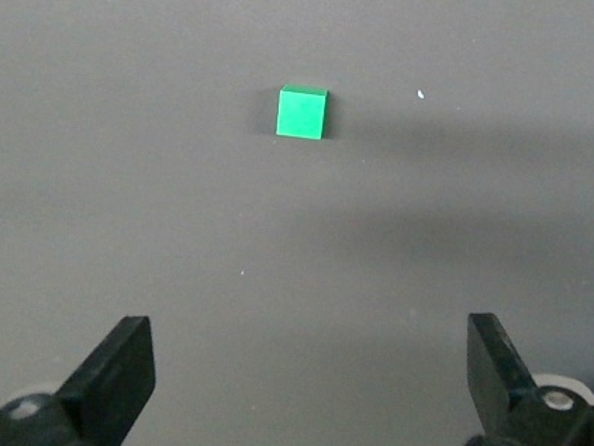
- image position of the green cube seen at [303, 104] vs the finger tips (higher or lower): higher
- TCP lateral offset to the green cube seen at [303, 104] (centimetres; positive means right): -2.4
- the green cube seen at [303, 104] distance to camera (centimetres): 42.7
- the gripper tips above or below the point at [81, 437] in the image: above
